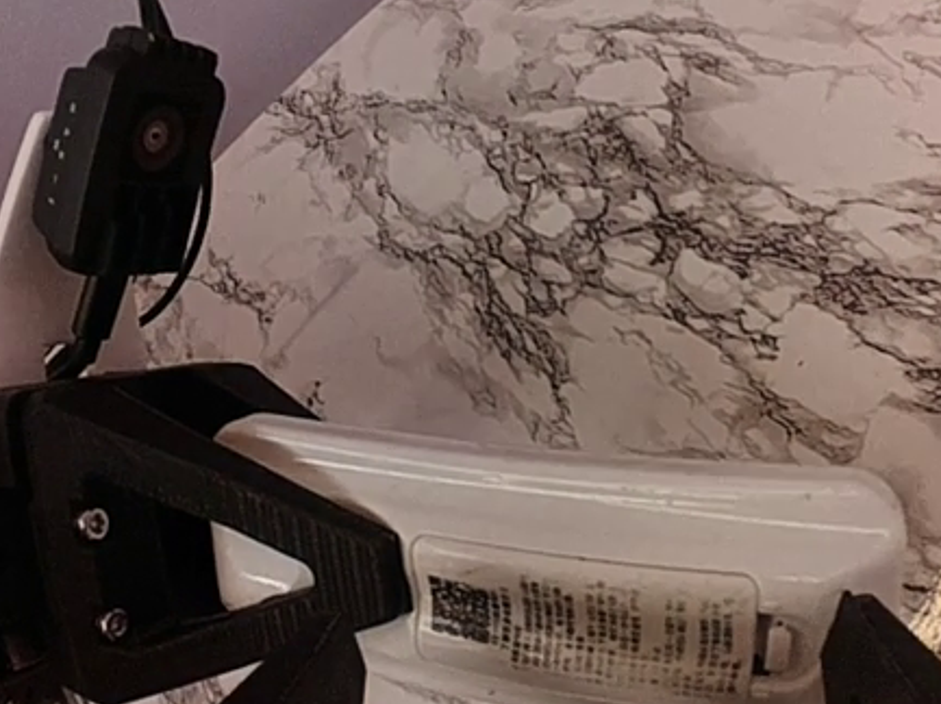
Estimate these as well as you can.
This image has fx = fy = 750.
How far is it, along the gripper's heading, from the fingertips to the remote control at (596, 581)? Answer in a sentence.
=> Projected onto the approach axis, the distance from the fingertips to the remote control at (596, 581) comes to 1.3 cm.
